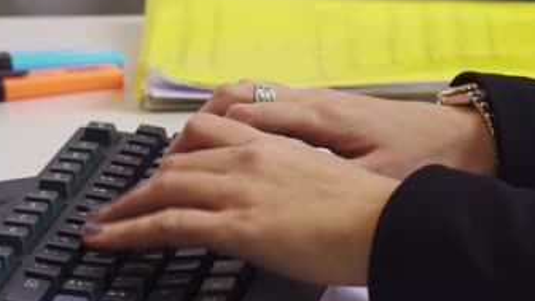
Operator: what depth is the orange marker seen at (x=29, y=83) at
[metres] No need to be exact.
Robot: 1.08 metres.
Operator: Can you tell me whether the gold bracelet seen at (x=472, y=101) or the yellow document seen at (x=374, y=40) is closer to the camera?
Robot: The gold bracelet.
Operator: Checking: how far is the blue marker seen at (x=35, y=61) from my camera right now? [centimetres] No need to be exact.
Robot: 110 centimetres.
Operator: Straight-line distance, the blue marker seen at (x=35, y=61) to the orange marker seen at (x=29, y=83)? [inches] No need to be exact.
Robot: 1 inch.
